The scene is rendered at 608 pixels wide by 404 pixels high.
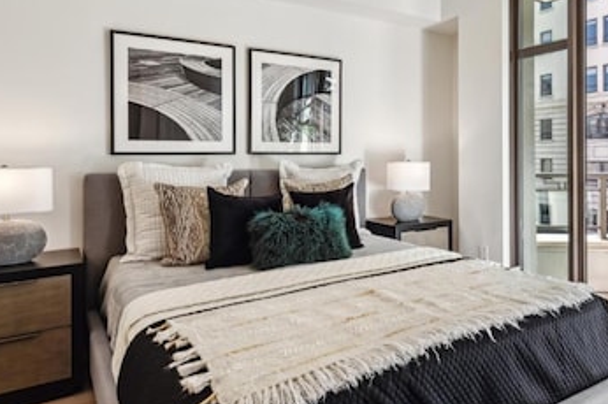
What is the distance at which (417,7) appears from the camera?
3.91m

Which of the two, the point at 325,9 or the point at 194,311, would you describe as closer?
the point at 194,311

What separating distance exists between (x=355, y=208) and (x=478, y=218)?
3.89 feet

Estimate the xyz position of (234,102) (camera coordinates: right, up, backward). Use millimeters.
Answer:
(-477, 726, -3523)

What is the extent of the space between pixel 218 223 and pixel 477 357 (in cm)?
158

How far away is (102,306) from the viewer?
287 centimetres

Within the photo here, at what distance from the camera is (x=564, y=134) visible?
128 inches

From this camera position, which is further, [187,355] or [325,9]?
[325,9]

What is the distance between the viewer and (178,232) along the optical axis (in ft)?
9.02

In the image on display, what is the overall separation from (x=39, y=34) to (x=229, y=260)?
1773 millimetres

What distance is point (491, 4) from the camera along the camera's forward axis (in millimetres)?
3617

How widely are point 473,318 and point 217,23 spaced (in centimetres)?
272

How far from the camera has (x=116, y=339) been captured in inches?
84.1

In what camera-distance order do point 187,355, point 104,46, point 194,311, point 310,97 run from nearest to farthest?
1. point 187,355
2. point 194,311
3. point 104,46
4. point 310,97

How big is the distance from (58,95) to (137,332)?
6.14ft

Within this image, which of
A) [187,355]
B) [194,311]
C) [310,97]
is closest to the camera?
[187,355]

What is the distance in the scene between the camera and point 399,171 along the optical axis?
3.75m

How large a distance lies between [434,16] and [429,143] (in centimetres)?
116

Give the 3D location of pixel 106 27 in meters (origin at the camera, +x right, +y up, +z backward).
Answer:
(-1.22, 1.11, -3.15)

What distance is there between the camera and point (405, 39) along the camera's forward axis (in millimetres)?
4236

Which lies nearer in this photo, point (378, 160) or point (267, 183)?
point (267, 183)

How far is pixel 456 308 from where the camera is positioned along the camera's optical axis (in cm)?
177

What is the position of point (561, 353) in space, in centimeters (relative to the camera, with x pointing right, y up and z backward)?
(97, -56, -175)
